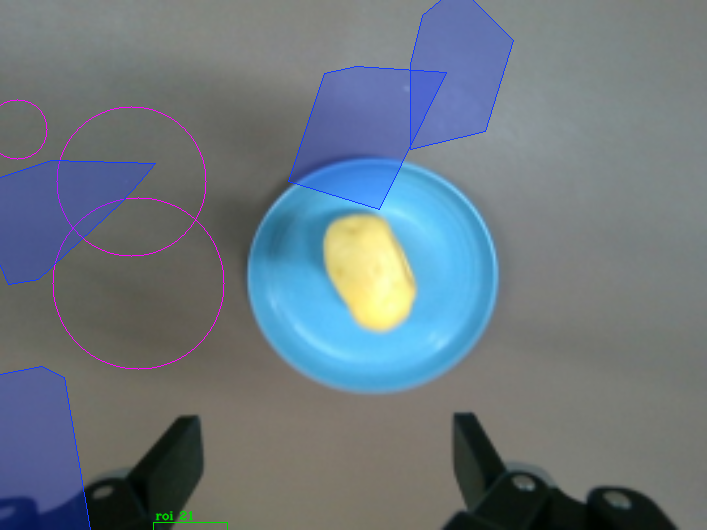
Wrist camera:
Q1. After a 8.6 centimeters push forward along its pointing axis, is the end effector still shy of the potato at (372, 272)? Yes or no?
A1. yes

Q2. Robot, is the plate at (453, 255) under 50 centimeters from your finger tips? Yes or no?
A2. yes

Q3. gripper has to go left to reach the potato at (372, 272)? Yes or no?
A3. no

